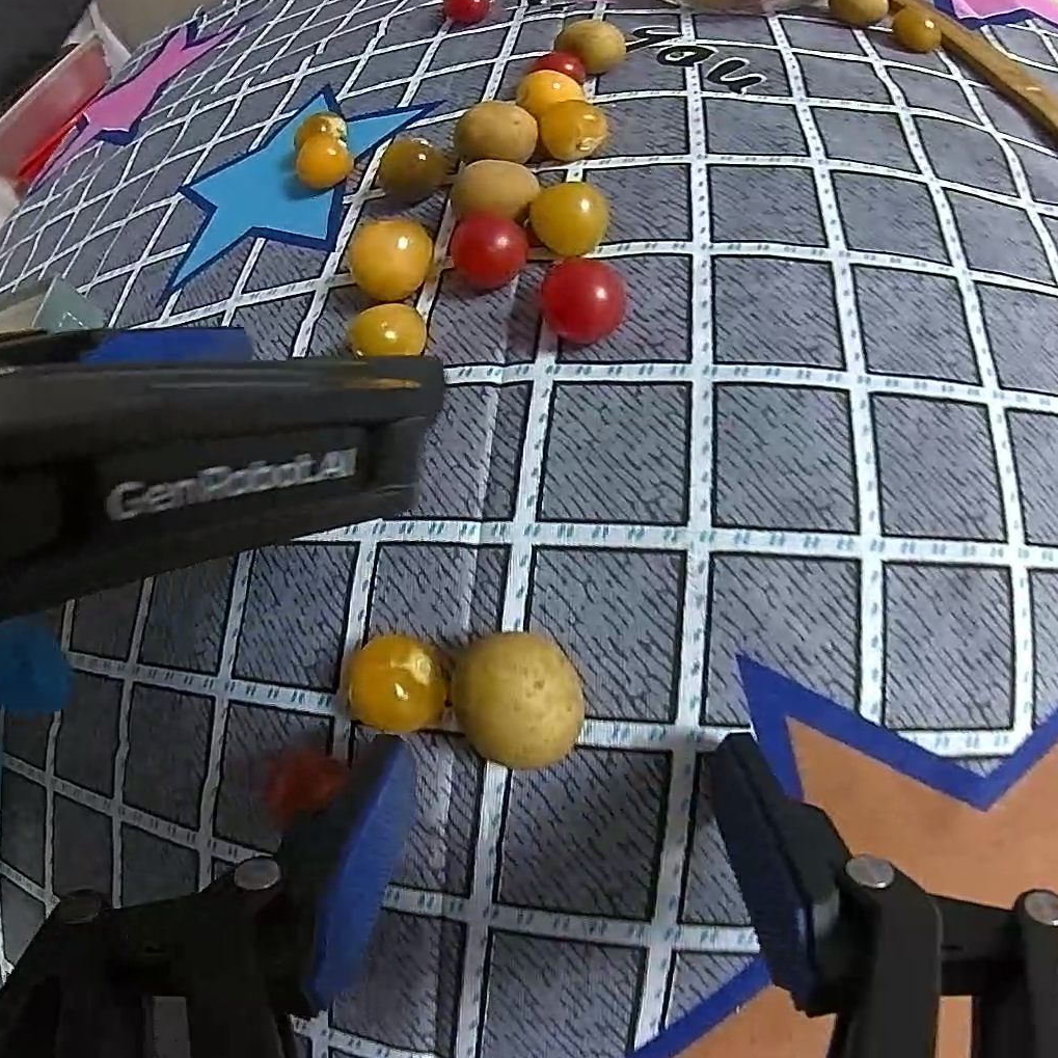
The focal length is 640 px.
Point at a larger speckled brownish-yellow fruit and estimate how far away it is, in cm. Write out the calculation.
Pixel: (515, 692)
Endpoints: (517, 632), (517, 768)
Size in the image = 768 - 632 = 136 px
True size ~ 2.6 cm
Depth = focal length * true size / size in the image = 640 * 2.6 / 136 = 12.2 cm
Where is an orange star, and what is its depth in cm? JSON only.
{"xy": [1018, 828], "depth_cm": 10.7}
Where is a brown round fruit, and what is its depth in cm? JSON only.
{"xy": [492, 129], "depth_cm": 15.6}
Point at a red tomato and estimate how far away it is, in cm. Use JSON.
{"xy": [585, 297], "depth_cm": 14.0}
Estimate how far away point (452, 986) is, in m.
0.120
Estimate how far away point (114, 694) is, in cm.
15.6
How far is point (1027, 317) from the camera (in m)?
0.133
